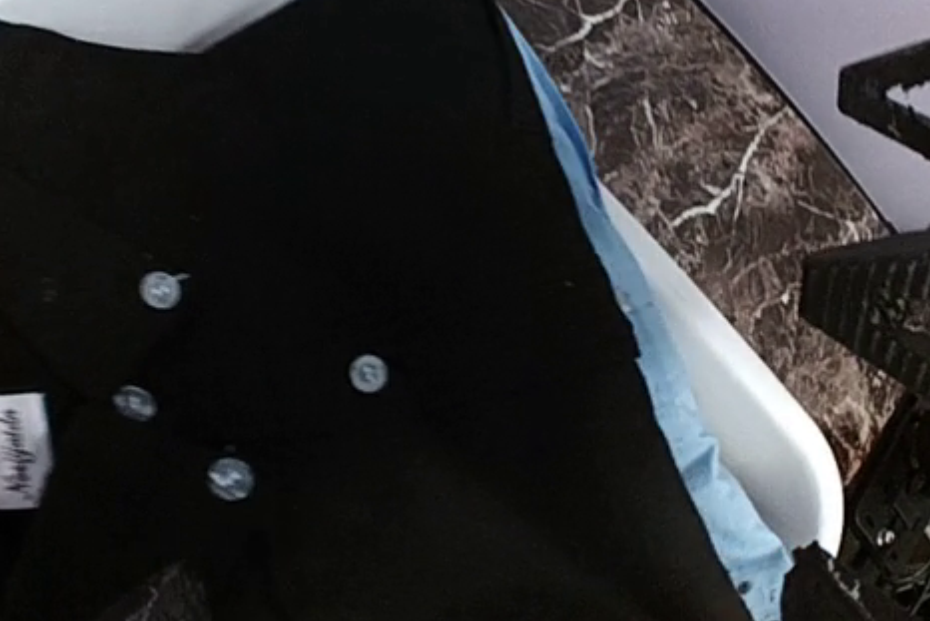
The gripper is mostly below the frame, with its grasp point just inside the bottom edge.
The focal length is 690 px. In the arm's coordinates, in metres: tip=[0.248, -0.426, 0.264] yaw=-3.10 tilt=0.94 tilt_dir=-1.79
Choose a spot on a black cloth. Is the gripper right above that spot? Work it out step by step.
Black cloth: pixel (469, 538)
Spot straight below the gripper: (379, 585)
Offset right in the image ~ 0.025 m
Offset up in the image ~ 0.015 m
Image right, in the arm's axes = (cos(yaw), sin(yaw)) = (cos(-3.10), sin(-3.10)) = (-0.999, -0.042)
Image up, in the arm's axes = (-sin(yaw), cos(yaw)) = (0.042, -0.999)
Move = offset right * image right + offset up * image up = 0.025 * (-0.999, -0.042) + 0.015 * (0.042, -0.999) = (-0.024, -0.016) m
Goal = tip + move = (0.248, -0.426) + (-0.024, -0.016) = (0.224, -0.442) m
Distance to move = sqrt((-0.024)**2 + (-0.016)**2) = 0.029 m
Lined up (within 0.02 m)? 0.029 >= 0.02, so no
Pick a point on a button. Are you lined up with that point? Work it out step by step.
Button: pixel (368, 372)
Spot straight below the gripper: (379, 585)
Offset right in the image ~ -0.005 m
Offset up in the image ~ 0.064 m
Image right, in the arm's axes = (cos(yaw), sin(yaw)) = (cos(-3.10), sin(-3.10)) = (-0.999, -0.042)
Image up, in the arm's axes = (-sin(yaw), cos(yaw)) = (0.042, -0.999)
Move = offset right * image right + offset up * image up = -0.005 * (-0.999, -0.042) + 0.064 * (0.042, -0.999) = (0.008, -0.064) m
Goal = tip + move = (0.248, -0.426) + (0.008, -0.064) = (0.256, -0.490) m
Distance to move = sqrt(0.008**2 + (-0.064)**2) = 0.064 m
Lined up (within 0.02 m)? 0.064 >= 0.02, so no
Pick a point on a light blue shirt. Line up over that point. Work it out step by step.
Light blue shirt: pixel (753, 556)
Spot straight below the gripper: (379, 585)
Offset right in the image ~ 0.116 m
Offset up in the image ~ 0.003 m
Image right, in the arm's axes = (cos(yaw), sin(yaw)) = (cos(-3.10), sin(-3.10)) = (-0.999, -0.042)
Image up, in the arm's axes = (-sin(yaw), cos(yaw)) = (0.042, -0.999)
Move = offset right * image right + offset up * image up = 0.116 * (-0.999, -0.042) + 0.003 * (0.042, -0.999) = (-0.116, -0.008) m
Goal = tip + move = (0.248, -0.426) + (-0.116, -0.008) = (0.132, -0.434) m
Distance to move = sqrt((-0.116)**2 + (-0.008)**2) = 0.116 m
Lined up before moving (within 0.02 m)? 0.116 >= 0.02, so no
